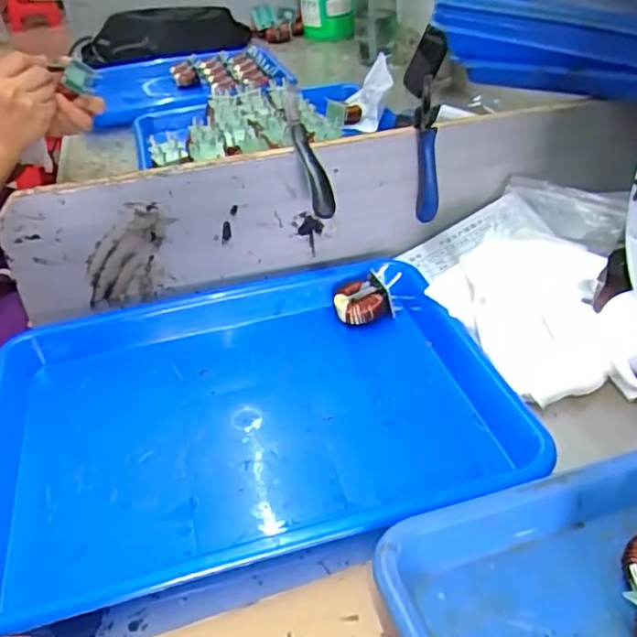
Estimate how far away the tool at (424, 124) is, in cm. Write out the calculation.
Edges: (430, 24), (418, 221)
True size parallel to the image plane ≈ 15.7 cm
Apparent size = sqrt((430 - 418)^2 + (221 - 24)^2) = 197 px
Focal length ≈ 630 px
Depth = focal length * true size / apparent size = 630 * 15.7 / 197 = 50.2 cm
